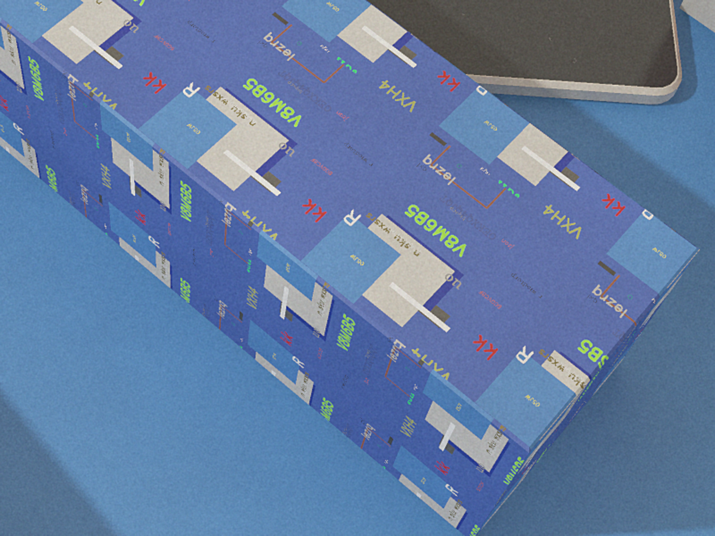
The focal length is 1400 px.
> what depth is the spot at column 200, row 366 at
About 39.6 centimetres
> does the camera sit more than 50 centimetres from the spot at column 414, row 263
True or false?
False
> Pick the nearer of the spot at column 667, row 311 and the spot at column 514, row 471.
The spot at column 514, row 471
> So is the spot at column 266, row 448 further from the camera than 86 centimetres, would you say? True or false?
False
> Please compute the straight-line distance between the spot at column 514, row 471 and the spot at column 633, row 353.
About 9.7 centimetres
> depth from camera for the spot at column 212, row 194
About 33.9 centimetres
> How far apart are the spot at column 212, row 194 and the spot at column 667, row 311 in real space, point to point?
About 15.6 centimetres
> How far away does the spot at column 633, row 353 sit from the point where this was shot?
About 41.3 centimetres
